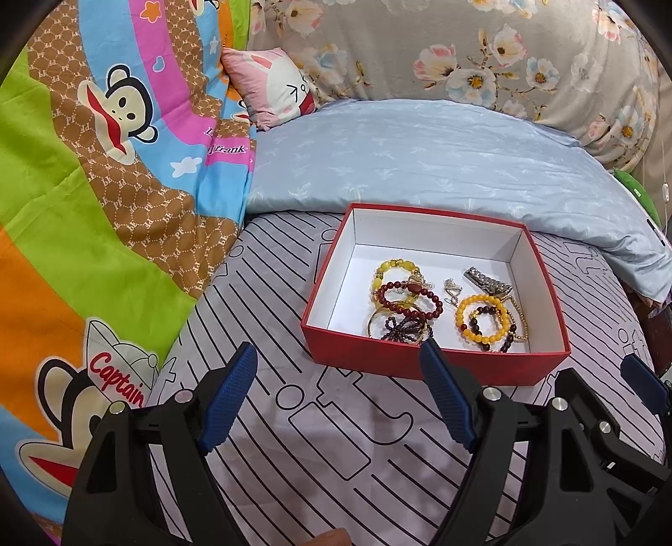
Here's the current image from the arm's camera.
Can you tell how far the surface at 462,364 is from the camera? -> 17 centimetres or so.
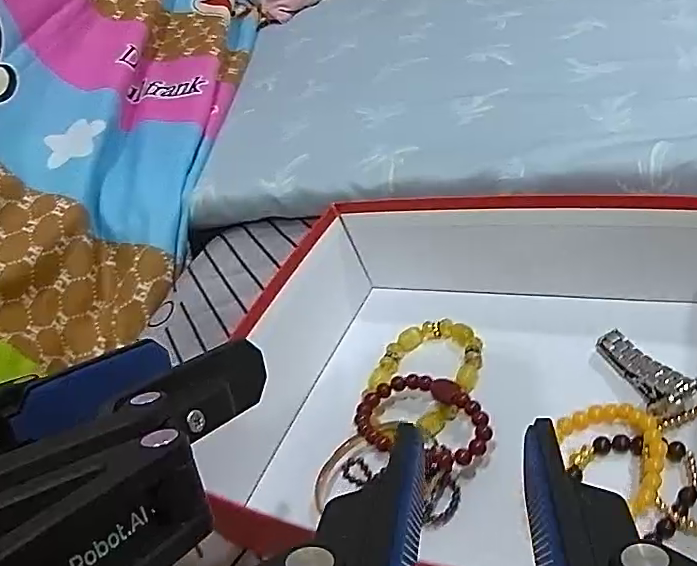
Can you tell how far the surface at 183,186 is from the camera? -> 51 centimetres or so.
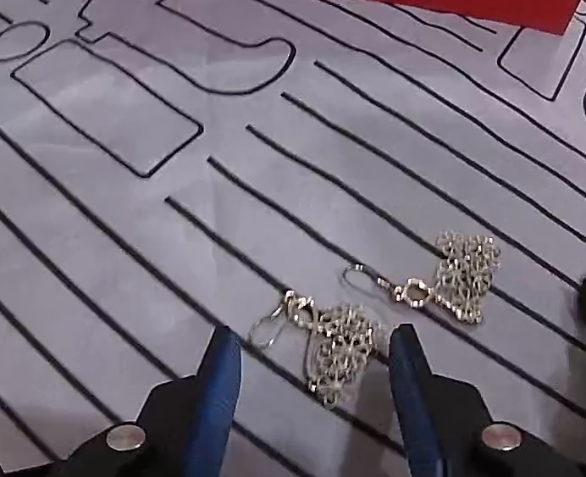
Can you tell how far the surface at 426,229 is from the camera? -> 15 centimetres or so.
